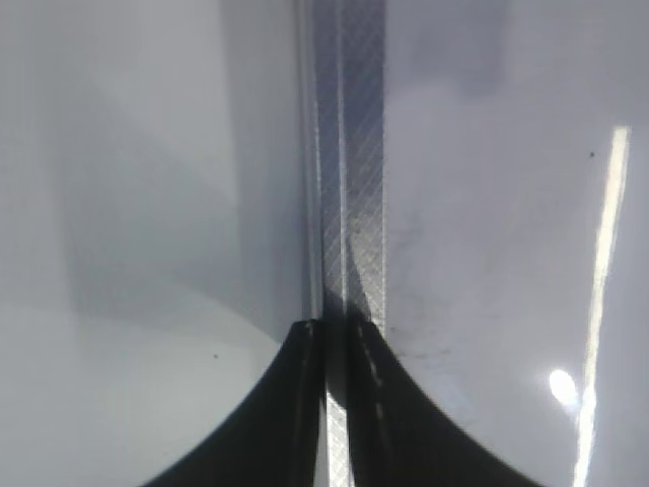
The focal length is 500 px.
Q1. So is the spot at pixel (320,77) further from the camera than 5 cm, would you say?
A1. yes

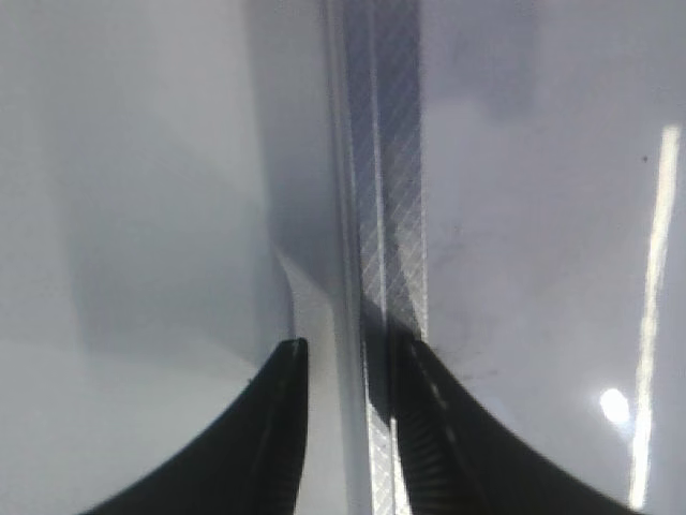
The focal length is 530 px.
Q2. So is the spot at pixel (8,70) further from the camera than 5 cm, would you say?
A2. yes

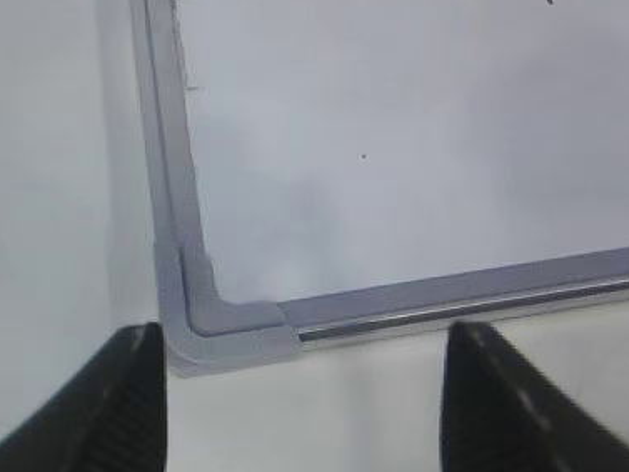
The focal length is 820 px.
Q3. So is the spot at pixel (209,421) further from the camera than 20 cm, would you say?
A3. yes

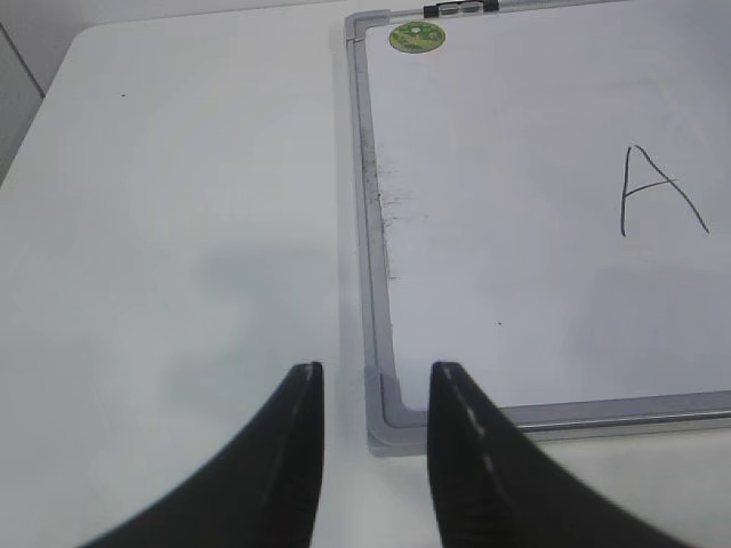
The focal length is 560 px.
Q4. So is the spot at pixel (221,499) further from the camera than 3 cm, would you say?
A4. yes

